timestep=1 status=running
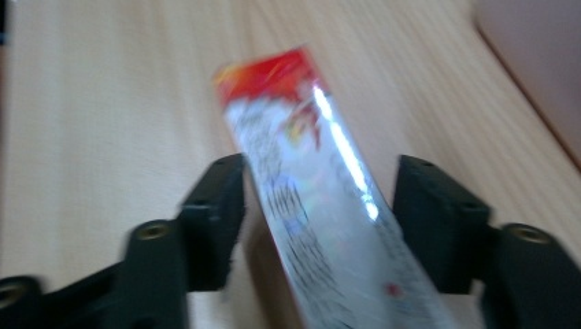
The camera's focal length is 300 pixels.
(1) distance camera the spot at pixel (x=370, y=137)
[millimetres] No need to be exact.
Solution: Roughly 135 millimeters.
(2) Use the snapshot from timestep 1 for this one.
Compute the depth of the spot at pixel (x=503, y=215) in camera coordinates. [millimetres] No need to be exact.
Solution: Roughly 123 millimeters.
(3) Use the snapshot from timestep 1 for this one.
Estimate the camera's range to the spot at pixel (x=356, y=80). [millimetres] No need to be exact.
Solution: Roughly 146 millimeters.
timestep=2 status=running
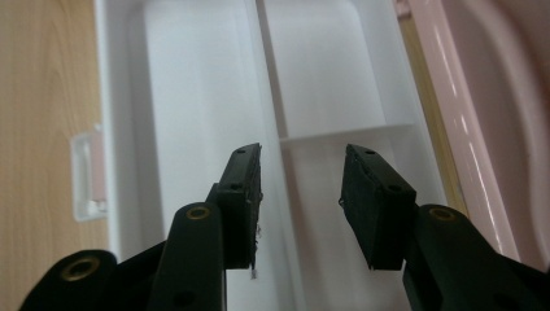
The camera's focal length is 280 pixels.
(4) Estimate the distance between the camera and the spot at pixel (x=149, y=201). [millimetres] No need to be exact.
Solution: Roughly 144 millimeters.
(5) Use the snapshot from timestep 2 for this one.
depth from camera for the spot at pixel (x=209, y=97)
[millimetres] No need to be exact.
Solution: Roughly 158 millimeters.
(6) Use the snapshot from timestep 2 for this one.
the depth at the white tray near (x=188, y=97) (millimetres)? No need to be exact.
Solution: Roughly 157 millimeters.
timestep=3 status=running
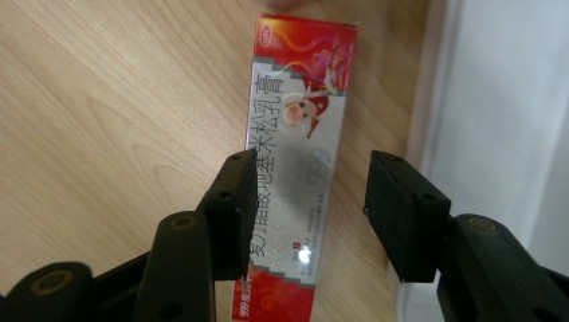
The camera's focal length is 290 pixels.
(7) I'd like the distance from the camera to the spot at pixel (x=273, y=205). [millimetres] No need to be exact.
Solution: Roughly 129 millimeters.
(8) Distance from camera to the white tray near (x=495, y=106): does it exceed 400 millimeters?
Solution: No.
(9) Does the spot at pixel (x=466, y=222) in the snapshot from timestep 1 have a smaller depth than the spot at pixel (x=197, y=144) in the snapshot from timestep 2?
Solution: Yes.
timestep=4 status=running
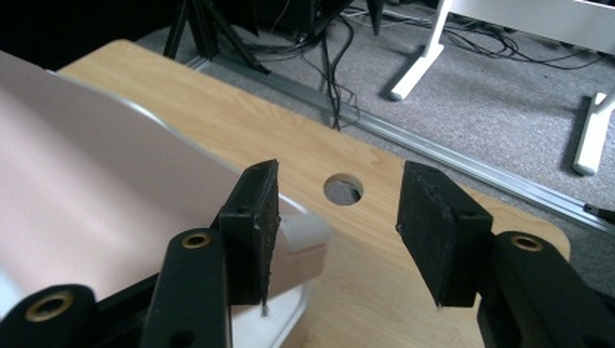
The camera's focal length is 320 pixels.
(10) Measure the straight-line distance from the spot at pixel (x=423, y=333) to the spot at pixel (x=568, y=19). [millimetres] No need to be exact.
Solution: Roughly 1512 millimeters.
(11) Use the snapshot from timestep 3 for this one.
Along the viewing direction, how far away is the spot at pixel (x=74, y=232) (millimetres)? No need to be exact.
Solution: Roughly 160 millimeters.
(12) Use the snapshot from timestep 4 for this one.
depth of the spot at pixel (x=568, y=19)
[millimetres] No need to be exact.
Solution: Roughly 1248 millimeters.
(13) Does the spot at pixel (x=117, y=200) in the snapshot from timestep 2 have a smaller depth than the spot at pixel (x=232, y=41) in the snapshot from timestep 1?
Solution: Yes.
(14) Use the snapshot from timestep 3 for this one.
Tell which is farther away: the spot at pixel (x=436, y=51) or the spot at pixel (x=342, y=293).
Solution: The spot at pixel (x=342, y=293).
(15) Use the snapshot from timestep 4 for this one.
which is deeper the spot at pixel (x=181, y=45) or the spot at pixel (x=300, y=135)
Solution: The spot at pixel (x=181, y=45).
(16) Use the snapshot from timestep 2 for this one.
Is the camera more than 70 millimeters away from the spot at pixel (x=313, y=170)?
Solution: Yes.
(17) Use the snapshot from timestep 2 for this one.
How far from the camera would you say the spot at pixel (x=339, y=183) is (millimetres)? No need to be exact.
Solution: Roughly 156 millimeters.
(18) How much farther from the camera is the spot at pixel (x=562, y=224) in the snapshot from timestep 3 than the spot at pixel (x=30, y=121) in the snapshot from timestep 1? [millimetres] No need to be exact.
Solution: 26 millimeters.
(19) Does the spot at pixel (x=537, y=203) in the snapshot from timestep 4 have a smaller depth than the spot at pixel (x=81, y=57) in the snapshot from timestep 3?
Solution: No.
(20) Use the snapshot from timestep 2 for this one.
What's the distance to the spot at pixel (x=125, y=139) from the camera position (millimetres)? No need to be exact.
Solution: Roughly 139 millimeters.
